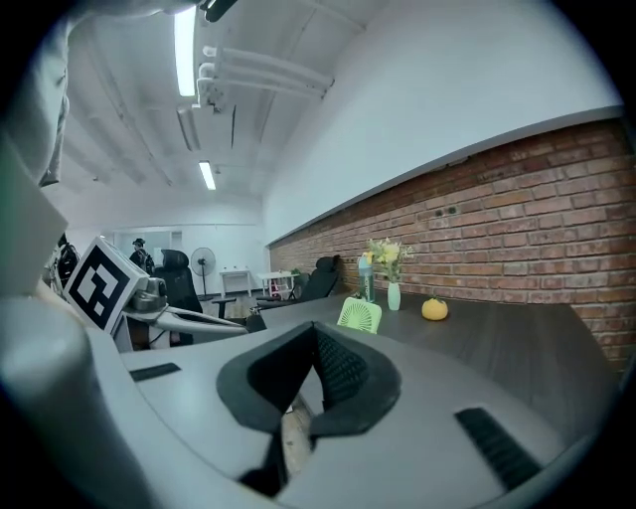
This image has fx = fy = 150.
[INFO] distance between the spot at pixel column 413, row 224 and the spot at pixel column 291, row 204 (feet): 6
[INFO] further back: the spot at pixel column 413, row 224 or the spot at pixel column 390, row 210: spot at pixel column 390, row 210
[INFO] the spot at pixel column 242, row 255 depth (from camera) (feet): 14
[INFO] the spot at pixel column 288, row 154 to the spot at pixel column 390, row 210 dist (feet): 7
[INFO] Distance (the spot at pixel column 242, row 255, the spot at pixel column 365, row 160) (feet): 14
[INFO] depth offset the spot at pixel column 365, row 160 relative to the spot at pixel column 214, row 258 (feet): -10
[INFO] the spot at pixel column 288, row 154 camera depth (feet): 8
